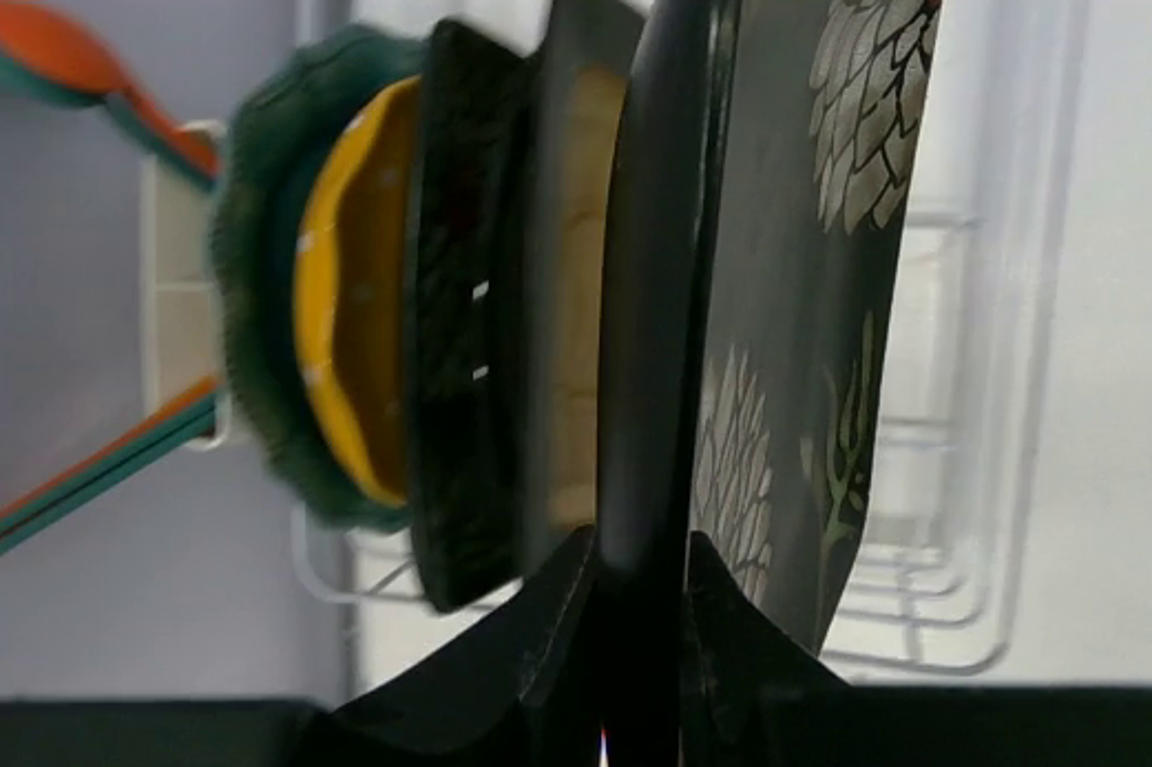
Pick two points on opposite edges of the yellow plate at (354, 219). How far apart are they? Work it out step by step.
Real size ~ 13.0 cm
Edges: (347, 474), (359, 114)
Size in the image = sqrt((359 - 347)**2 + (474 - 114)**2) = 360 px
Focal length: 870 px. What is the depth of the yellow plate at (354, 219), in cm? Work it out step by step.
Distance = focal length * real size / size in the image = 870 * 13.0 / 360 = 31.4 cm
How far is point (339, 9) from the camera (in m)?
0.471
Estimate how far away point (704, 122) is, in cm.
9.7
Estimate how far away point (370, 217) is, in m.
0.291
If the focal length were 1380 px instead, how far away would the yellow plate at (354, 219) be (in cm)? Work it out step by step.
Distance = focal length * real size / size in the image = 1380 * 13.0 / 360 = 49.8 cm
